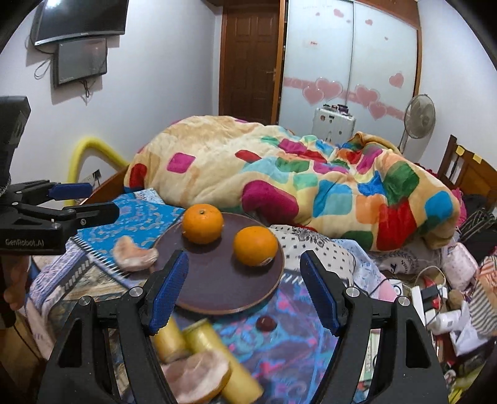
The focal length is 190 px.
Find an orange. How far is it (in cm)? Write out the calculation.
Pixel: (202, 219)
Opposite edges: (182, 224), (223, 224)
Size in pixels = 223 - 182 = 41 px
Real size ≈ 6.4 cm
Distance from the camera = focal length × real size / size in pixels = 190 × 6.4 / 41 = 29.7 cm
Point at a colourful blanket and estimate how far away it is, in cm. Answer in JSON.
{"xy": [359, 191], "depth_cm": 53.1}
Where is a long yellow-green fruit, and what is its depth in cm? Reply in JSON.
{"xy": [199, 340], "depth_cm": 15.8}
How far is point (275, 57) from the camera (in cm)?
189.8
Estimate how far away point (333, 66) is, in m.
1.361
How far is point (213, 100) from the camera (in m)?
2.515
